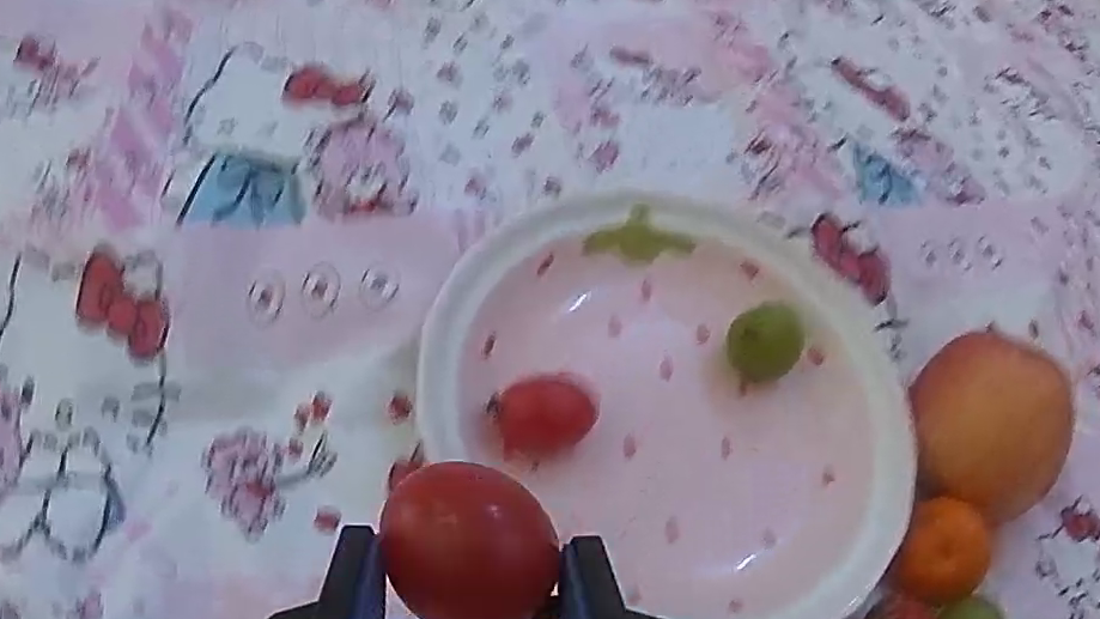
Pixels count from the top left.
Would the test x > width / 2 evaluate to true for the small mandarin seen at (946, 548)? Yes.
Were the photo printed and hung upside down on a wall, which of the small red tomato seen at (544, 412) or the small mandarin seen at (946, 548) would be seen nearer the floor? The small red tomato.
If this photo were cut into a left photo and a right photo, which one, right or left, would the small mandarin seen at (946, 548) mostly fit into? Right.
A curtain is lowered over the photo from its top edge. Which of the small mandarin seen at (946, 548) or the green grape-sized fruit seen at (764, 340) gets covered first? The green grape-sized fruit.
In pixel coordinates, is x of the green grape-sized fruit seen at (764, 340) minus x of the round red tomato seen at (469, 548) negative or positive? Positive.
To help a person at the camera spot the small red tomato seen at (544, 412), should I tell them it's right or left of the green grape-sized fruit seen at (764, 340)? Left.
